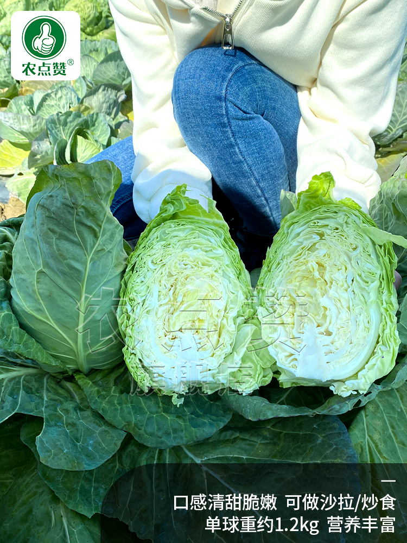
Input: How far should the jaws open to grab the zipper pull, in mm? A rough figure will do. Number only.
Output: 10
Input: Give your best guess for how wide the halved cabbage @ column 190, row 305 is. In mm, please. A rough figure will do. Number only.
Output: 141
Input: Next: overall length of the halved cabbage @ column 190, row 305. In mm, please. A rough figure will do. Number only.
Output: 211
Input: Tell me the actual length of the zipper pull. In mm, please. A rough figure will do. Number only.
Output: 40
Input: Need the farther of the zipper pull and the halved cabbage @ column 190, row 305 from the camera.
Output: zipper pull
